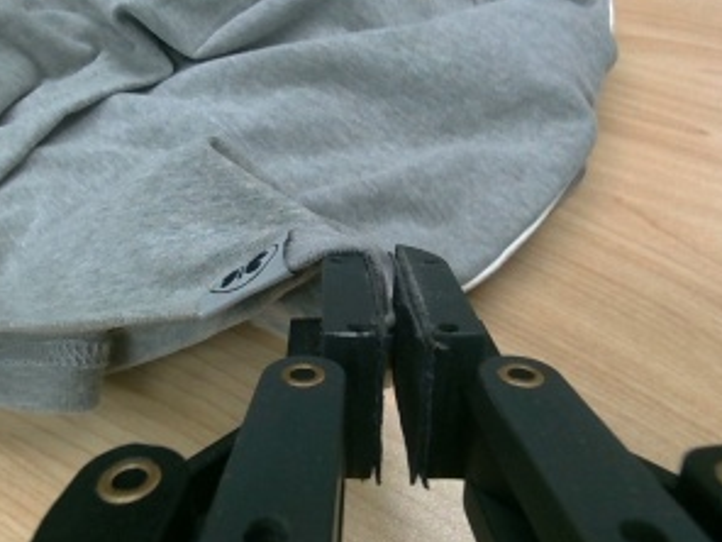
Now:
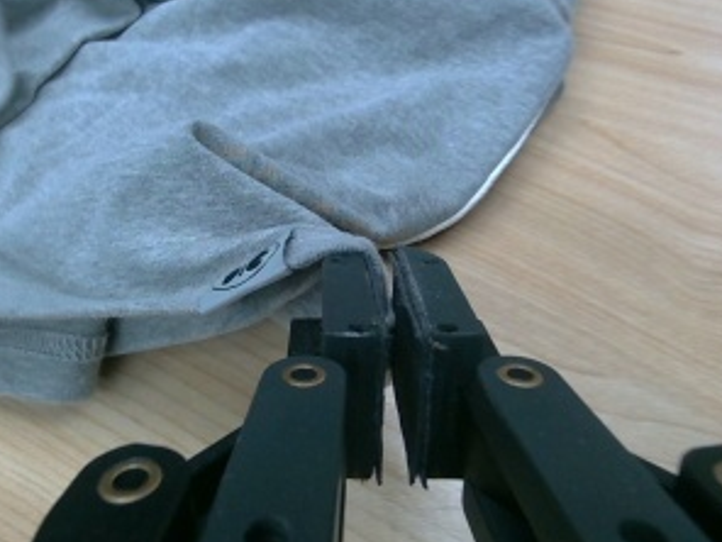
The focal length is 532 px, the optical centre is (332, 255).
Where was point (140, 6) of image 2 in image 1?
[173, 64]
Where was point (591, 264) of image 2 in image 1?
[632, 348]
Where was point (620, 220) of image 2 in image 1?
[659, 303]
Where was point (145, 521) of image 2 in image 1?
on the gripper
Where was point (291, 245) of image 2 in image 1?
moved
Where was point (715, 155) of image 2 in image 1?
out of view
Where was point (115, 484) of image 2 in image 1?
on the gripper
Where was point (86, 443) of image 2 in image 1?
hidden
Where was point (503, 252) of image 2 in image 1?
[544, 332]
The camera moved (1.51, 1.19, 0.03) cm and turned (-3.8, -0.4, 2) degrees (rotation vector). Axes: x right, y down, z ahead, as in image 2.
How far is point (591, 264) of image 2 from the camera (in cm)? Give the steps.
In image 1: (632, 348)
Lens distortion: small
Corrected for the turn = (632, 348) rotated by (3.8, 0.4, -2) degrees = (637, 302)
Parallax in x = 637 - 591 = 46 px
Pixels from centre = 637 - 332 = 305 px
Depth = (focal length × move right - pixels from centre × move ahead) / parallax = (532 × 1.51 - 305 × 0.03) / 46 = (803.32 - 9.15) / 46 = 794.17 / 46 = 17.3 cm
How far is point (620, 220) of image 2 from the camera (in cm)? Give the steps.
In image 1: (659, 303)
Lens distortion: small
Corrected for the turn = (659, 303) rotated by (3.8, 0.4, -2) degrees = (664, 256)
Parallax in x = 664 - 620 = 44 px
Pixels from centre = 664 - 332 = 332 px
Depth = (focal length × move right - pixels from centre × move ahead) / parallax = (532 × 1.51 - 332 × 0.03) / 44 = (803.32 - 9.96) / 44 = 793.36 / 44 = 18.0 cm
